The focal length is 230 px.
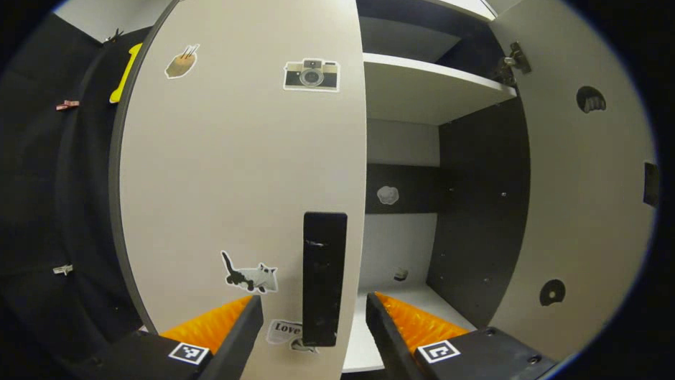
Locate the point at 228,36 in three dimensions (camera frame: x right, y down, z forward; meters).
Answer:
(-0.108, -0.185, 0.170)

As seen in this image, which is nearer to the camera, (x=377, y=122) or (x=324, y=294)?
(x=324, y=294)

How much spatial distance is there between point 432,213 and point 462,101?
0.991 ft

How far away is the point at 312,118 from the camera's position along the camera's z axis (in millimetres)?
191

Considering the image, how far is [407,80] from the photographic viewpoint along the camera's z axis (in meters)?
0.258

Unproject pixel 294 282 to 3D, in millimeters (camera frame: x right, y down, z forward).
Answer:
(-39, 101, 200)

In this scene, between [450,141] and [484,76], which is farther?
[450,141]

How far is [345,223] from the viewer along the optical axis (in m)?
0.164

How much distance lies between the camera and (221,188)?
18.3cm

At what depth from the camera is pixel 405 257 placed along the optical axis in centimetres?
51.4

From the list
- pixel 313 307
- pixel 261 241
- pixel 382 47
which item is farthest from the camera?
pixel 382 47

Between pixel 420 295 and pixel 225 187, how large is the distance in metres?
0.483

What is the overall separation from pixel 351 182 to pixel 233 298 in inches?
6.94

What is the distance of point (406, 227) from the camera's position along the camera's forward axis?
509 mm

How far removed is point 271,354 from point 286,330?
6.1cm

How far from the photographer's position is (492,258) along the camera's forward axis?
29.9 cm

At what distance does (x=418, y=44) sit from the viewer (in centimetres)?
36.8

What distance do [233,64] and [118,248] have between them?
26.4 cm

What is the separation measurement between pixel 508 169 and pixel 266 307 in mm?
383

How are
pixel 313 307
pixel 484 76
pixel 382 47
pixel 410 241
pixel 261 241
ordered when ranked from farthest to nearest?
pixel 410 241
pixel 382 47
pixel 484 76
pixel 261 241
pixel 313 307

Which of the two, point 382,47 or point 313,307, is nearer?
point 313,307

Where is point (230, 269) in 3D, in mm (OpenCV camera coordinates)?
(-99, 86, 190)

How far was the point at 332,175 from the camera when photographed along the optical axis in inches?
7.77
